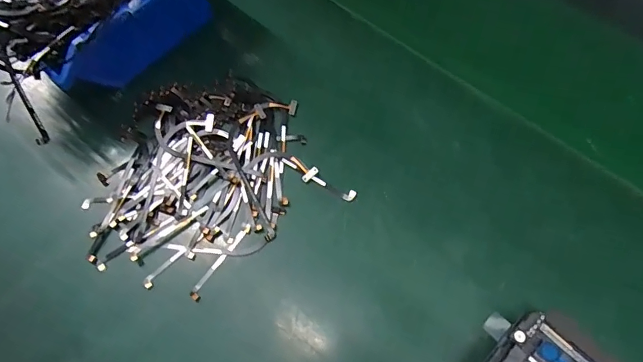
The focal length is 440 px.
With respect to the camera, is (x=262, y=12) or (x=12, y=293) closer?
(x=12, y=293)

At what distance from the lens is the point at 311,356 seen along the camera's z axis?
0.235 meters

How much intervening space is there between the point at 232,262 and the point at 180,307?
0.121 ft

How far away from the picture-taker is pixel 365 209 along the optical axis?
0.878 ft

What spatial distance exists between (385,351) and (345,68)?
18.9cm

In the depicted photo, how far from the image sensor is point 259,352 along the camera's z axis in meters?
0.235

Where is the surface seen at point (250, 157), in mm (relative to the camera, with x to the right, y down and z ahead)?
(-45, -15, 280)

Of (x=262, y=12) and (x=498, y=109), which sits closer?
(x=498, y=109)

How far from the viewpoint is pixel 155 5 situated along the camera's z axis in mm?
271

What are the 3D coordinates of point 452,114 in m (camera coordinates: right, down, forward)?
(0.085, -0.043, 0.288)

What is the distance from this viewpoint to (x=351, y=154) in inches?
11.07

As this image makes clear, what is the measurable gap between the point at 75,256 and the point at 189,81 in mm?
134

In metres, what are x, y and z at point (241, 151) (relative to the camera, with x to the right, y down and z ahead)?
(-0.050, -0.019, 0.281)

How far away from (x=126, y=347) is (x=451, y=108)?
0.240m

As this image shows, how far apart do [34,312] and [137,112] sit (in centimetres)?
13.9

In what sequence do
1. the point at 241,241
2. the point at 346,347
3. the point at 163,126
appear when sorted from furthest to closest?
the point at 163,126 > the point at 241,241 > the point at 346,347

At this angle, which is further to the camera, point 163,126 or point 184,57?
point 184,57

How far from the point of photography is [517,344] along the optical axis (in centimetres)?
20.8

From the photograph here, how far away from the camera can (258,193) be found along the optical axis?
27.2 centimetres

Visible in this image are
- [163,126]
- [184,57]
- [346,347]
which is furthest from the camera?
[184,57]

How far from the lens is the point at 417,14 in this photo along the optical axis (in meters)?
0.338

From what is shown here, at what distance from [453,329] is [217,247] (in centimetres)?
14.0

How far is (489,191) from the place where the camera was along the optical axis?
0.267m
